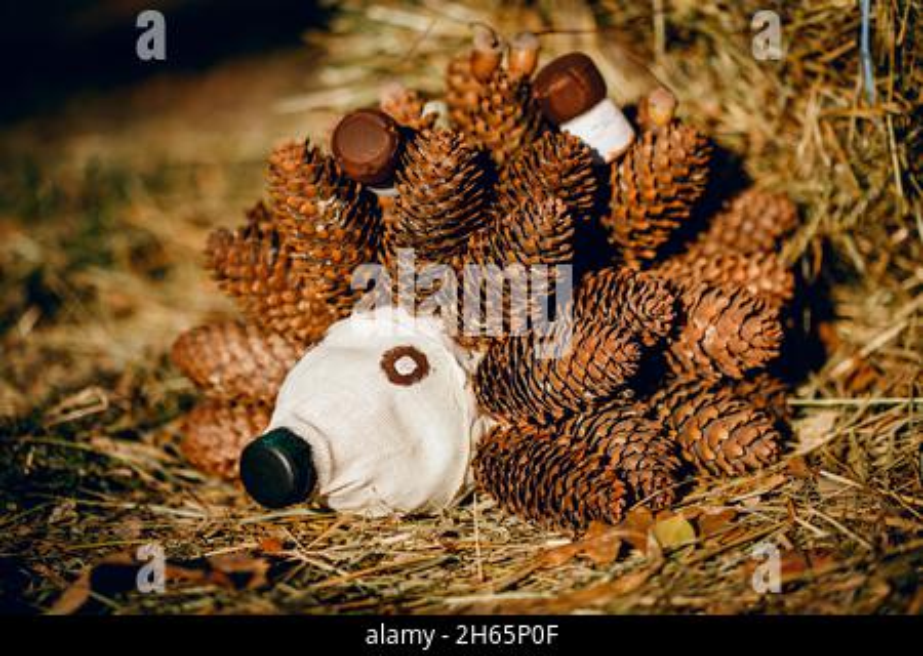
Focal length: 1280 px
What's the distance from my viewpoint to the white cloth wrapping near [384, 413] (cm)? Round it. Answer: roughly 55cm
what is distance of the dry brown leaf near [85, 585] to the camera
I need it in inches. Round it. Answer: roughly 21in
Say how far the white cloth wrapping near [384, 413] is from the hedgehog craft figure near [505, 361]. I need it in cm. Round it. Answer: roughly 6cm
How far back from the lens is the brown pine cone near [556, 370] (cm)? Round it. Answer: roughly 56cm
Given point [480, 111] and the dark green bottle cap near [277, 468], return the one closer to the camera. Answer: the dark green bottle cap near [277, 468]
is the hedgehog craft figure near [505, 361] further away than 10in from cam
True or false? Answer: true
